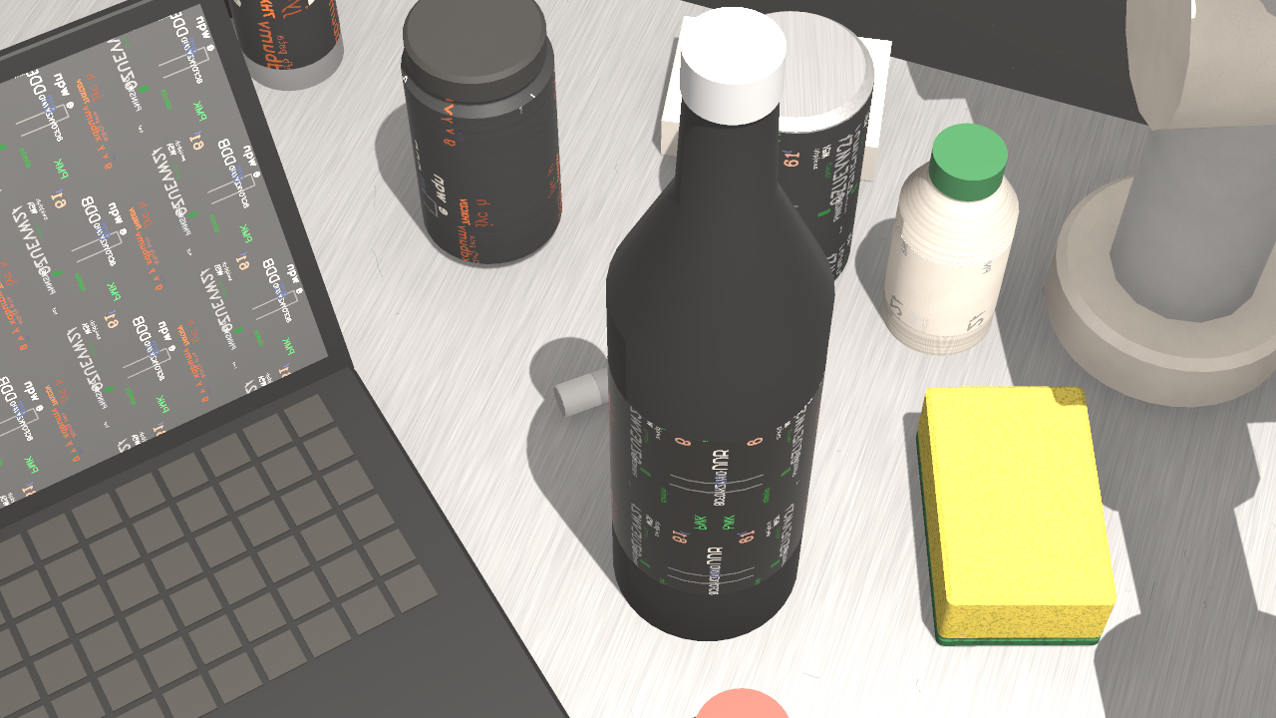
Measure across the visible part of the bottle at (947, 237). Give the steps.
Physical size ≈ 4.8 cm
Opposite edges: (894, 225), (1008, 252)
Apparent size = √((1008 - 894)² + (252 - 225)²) = 117 px
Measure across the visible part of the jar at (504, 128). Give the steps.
Physical size ≈ 6.2 cm
Opposite edges: (411, 134), (558, 126)
Apparent size = √((558 - 411)² + (134 - 126)²) = 147 px
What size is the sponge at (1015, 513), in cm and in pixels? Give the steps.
Physical size ≈ 10.5 cm
Opposite edges: (1003, 387), (1028, 644)
Apparent size = √((1028 - 1003)² + (644 - 387)²) = 258 px
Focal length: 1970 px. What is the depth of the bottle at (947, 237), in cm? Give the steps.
Depth = focal length · physical size / apparent size = 1970 · 4.8 / 117 = 80.8 cm
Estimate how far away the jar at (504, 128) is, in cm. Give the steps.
Depth = focal length · physical size / apparent size = 1970 · 6.2 / 147 = 83.1 cm
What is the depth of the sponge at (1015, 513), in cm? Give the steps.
Depth = focal length · physical size / apparent size = 1970 · 10.5 / 258 = 80.2 cm
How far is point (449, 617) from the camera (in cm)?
77.7
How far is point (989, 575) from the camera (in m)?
0.757
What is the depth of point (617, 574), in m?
0.792
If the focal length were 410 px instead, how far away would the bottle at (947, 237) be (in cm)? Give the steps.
Depth = focal length · physical size / apparent size = 410 · 4.8 / 117 = 16.8 cm
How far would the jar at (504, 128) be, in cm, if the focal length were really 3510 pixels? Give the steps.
Depth = focal length · physical size / apparent size = 3510 · 6.2 / 147 = 148.0 cm
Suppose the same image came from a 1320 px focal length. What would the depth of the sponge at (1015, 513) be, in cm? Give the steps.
Depth = focal length · physical size / apparent size = 1320 · 10.5 / 258 = 53.7 cm
